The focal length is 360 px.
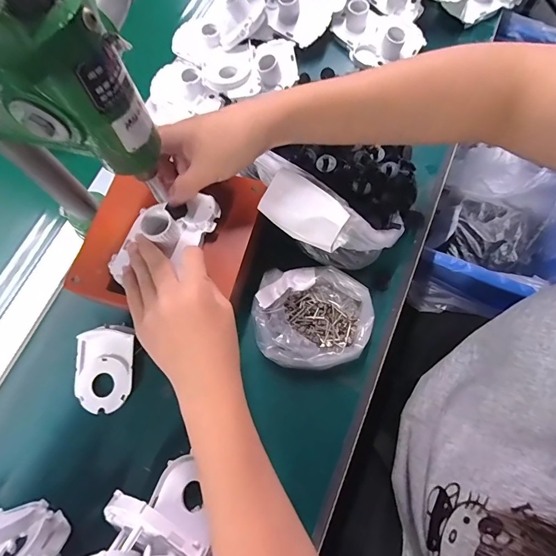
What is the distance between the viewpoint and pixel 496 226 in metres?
0.656

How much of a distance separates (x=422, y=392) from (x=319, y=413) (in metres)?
0.115

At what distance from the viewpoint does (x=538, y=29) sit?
67.6cm

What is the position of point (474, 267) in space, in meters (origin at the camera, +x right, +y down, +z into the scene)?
(0.292, -0.016, 0.538)

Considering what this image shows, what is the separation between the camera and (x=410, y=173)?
41.0 cm

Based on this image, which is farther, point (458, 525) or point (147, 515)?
point (147, 515)

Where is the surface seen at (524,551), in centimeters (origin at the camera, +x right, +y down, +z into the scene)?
(13.5, 15.0, 19.9)

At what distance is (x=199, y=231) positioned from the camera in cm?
32.4

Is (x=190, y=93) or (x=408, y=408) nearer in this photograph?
(x=408, y=408)

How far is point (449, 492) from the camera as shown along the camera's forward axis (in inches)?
10.28

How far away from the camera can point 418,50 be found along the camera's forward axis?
18.65 inches

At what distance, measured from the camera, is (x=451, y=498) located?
0.256 metres

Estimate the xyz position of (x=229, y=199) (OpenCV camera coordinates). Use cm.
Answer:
(-4.5, -7.4, 33.9)

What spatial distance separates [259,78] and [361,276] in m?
0.278

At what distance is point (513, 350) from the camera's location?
268 millimetres

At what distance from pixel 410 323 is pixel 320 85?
15.77 inches

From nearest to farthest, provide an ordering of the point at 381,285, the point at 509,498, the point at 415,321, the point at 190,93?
the point at 509,498
the point at 381,285
the point at 190,93
the point at 415,321

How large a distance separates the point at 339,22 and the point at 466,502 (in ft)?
1.832

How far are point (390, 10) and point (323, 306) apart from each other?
1.384 feet

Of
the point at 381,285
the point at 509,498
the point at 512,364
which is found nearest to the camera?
the point at 509,498

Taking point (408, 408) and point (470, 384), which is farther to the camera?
point (408, 408)

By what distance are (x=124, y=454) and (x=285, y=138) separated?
0.326 meters

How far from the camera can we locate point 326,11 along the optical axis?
46.9cm
